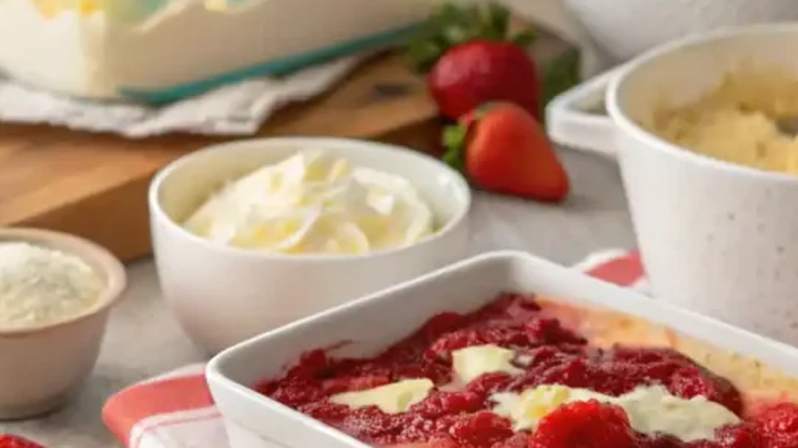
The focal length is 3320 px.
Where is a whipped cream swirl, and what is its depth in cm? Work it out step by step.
Pixel: (315, 207)
Endpoints: (185, 224), (430, 207)
Span in the image = sqrt((430 - 185)^2 + (224 - 207)^2) = 246 px
Actual span ≈ 9.2 cm
Depth = focal length * actual span / span in the image = 3320 * 9.2 / 246 = 124.2 cm
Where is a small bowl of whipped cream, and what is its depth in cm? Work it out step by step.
Pixel: (297, 231)
Endpoints: (154, 258), (469, 197)
Span in the image = sqrt((469 - 154)^2 + (258 - 197)^2) = 321 px
Actual span ≈ 11.9 cm
Depth = focal length * actual span / span in the image = 3320 * 11.9 / 321 = 123.1 cm
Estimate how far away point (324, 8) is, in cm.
144.9
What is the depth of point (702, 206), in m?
1.205
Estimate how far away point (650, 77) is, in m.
1.295
